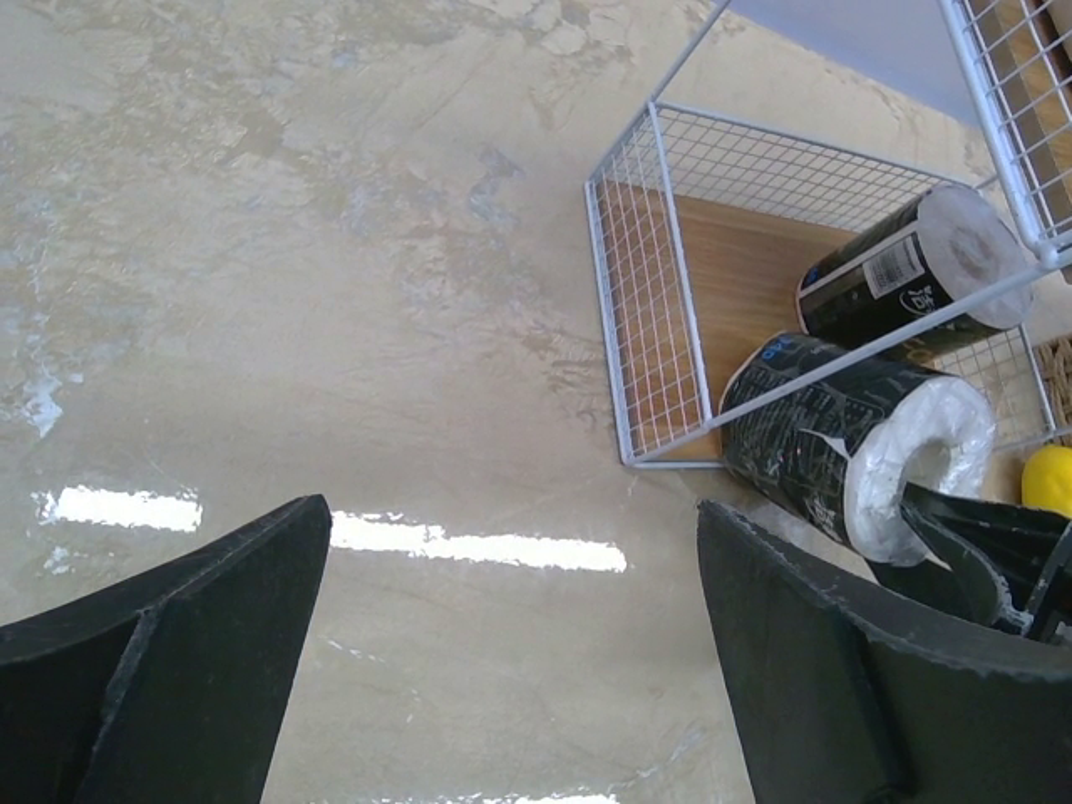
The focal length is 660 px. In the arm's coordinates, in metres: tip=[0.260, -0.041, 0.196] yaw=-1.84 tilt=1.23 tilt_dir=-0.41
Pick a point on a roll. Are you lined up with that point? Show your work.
Roll: pixel (831, 451)
Going straight down, the gripper lands at: (375, 585)
Offset right in the image ~ 0.192 m
Offset up in the image ~ 0.060 m
Image right, in the arm's axes = (cos(yaw), sin(yaw)) = (cos(-1.84), sin(-1.84)) = (-0.266, -0.964)
Image up, in the arm's axes = (-sin(yaw), cos(yaw)) = (0.964, -0.266)
Move = offset right * image right + offset up * image up = 0.192 * (-0.266, -0.964) + 0.060 * (0.964, -0.266) = (0.007, -0.201) m
Target = tip + move = (0.260, -0.041) + (0.007, -0.201) = (0.267, -0.242) m
Length of the move = sqrt(0.007**2 + (-0.201)**2) = 0.201 m
Lined up (within 0.02 m)? 0.201 >= 0.02, so no
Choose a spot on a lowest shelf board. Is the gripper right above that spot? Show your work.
Lowest shelf board: pixel (746, 258)
Going straight down, the gripper lands at: (375, 585)
Offset right in the image ~ 0.237 m
Offset up in the image ~ 0.234 m
Image right, in the arm's axes = (cos(yaw), sin(yaw)) = (cos(-1.84), sin(-1.84)) = (-0.266, -0.964)
Image up, in the arm's axes = (-sin(yaw), cos(yaw)) = (0.964, -0.266)
Move = offset right * image right + offset up * image up = 0.237 * (-0.266, -0.964) + 0.234 * (0.964, -0.266) = (0.163, -0.291) m
Target = tip + move = (0.260, -0.041) + (0.163, -0.291) = (0.423, -0.332) m
Length of the move = sqrt(0.163**2 + (-0.291)**2) = 0.334 m
Lined up (within 0.02 m)? 0.334 >= 0.02, so no
